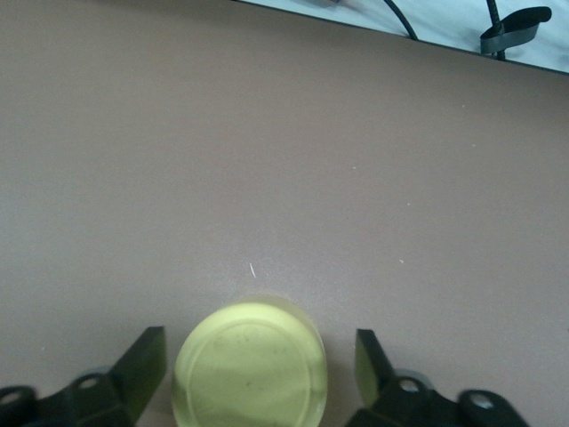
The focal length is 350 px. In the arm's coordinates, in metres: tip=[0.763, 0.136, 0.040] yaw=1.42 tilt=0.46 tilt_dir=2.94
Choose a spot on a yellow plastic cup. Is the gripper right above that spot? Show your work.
Yellow plastic cup: at (250, 369)
Where the gripper would land: (264, 340)
Offset right in the image ≈ -0.004 m
Offset up in the image ≈ -0.010 m
Image right, in the arm's axes = (cos(yaw), sin(yaw)) = (cos(1.42), sin(1.42)) = (0.150, 0.989)
Image up, in the arm's axes = (-sin(yaw), cos(yaw)) = (-0.989, 0.150)
Move = offset right * image right + offset up * image up = -0.004 * (0.150, 0.989) + (-0.010) * (-0.989, 0.150) = (0.009, -0.005) m
Goal = tip + move = (0.763, 0.136) + (0.009, -0.005) = (0.772, 0.131) m
Distance to move = sqrt(0.009^2 + (-0.005)^2) = 0.010 m
Lined up (within 0.02 m)? 0.010 < 0.02, so yes
